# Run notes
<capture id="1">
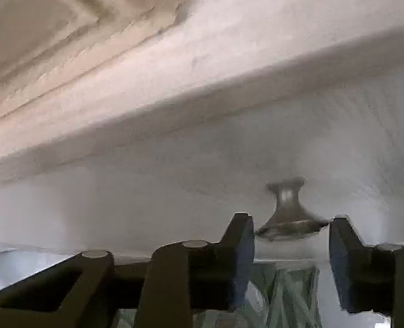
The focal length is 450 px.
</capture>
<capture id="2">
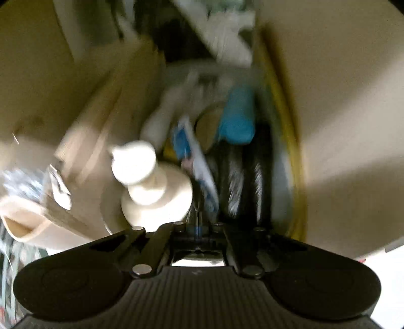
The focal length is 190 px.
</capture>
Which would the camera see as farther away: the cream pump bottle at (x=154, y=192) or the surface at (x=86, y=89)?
The surface at (x=86, y=89) is further away.
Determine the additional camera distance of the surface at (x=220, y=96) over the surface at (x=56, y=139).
My estimate is 8.9 cm.
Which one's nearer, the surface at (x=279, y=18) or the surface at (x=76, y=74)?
The surface at (x=279, y=18) is nearer the lens.
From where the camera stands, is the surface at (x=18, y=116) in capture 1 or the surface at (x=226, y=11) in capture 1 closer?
Should be the surface at (x=226, y=11) in capture 1.
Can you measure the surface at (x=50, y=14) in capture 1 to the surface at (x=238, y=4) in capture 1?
I'd say 4.4 cm.
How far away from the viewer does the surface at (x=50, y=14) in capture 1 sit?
The surface at (x=50, y=14) in capture 1 sits about 9.1 cm away.
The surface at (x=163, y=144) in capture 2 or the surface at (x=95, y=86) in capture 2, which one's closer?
That would be the surface at (x=163, y=144) in capture 2.
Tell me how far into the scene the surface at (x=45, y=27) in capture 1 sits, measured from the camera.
Its depth is about 9.5 cm.
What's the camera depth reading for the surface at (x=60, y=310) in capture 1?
That's 7.2 cm.
